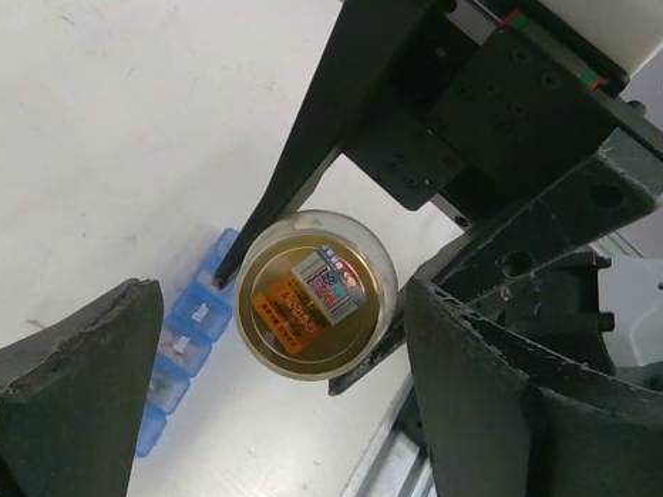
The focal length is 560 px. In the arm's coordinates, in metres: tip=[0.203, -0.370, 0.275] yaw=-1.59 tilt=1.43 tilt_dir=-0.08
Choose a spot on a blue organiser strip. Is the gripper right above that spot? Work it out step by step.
Blue organiser strip: at (198, 316)
Where the gripper would land: (279, 289)
Gap right in the picture: about 0.044 m, after correcting for the viewing angle (in raw pixels, the point is left of the landing spot)
Gap up in the picture: about 0.080 m, after correcting for the viewing angle (in raw pixels, the point is below the landing spot)
Picture right, in the arm's axes = (cos(yaw), sin(yaw)) = (cos(-1.59), sin(-1.59)) = (-0.019, -1.000)
Picture up, in the arm's axes = (-sin(yaw), cos(yaw)) = (1.000, -0.019)
Move = gap right * picture right + gap up * picture up = 0.044 * (-0.019, -1.000) + 0.080 * (1.000, -0.019) = (0.079, -0.046) m
Goal = tip + move = (0.203, -0.370) + (0.079, -0.046) = (0.282, -0.416) m
Distance to move = sqrt(0.079^2 + (-0.046)^2) = 0.091 m
Lined up (within 0.02 m)? 0.091 >= 0.02, so no
